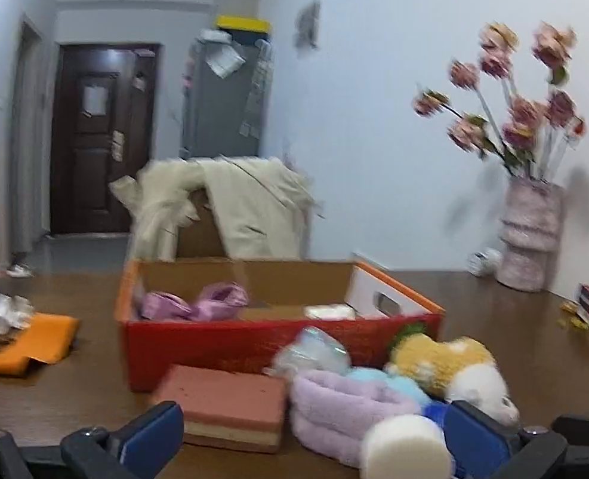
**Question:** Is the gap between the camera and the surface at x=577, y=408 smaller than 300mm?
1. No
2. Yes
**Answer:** 1

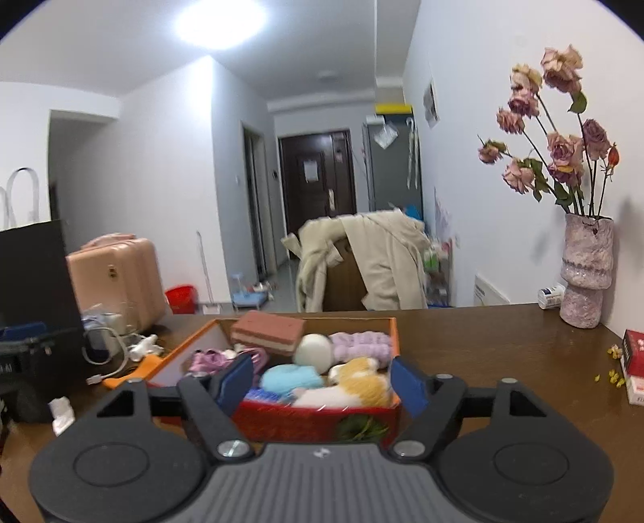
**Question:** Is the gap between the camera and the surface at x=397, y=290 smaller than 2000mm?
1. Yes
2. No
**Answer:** 1

